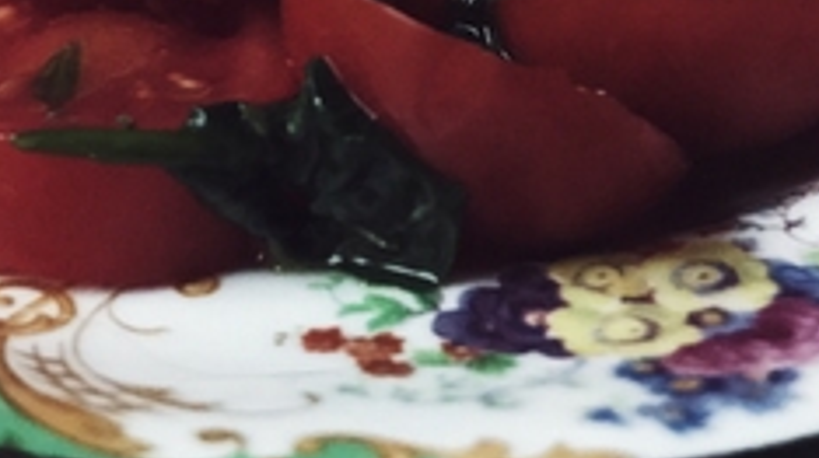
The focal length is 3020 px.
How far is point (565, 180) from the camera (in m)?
0.241
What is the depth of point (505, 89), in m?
0.237
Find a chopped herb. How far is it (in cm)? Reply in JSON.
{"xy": [299, 180], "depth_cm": 23.9}
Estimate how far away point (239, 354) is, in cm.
23.0
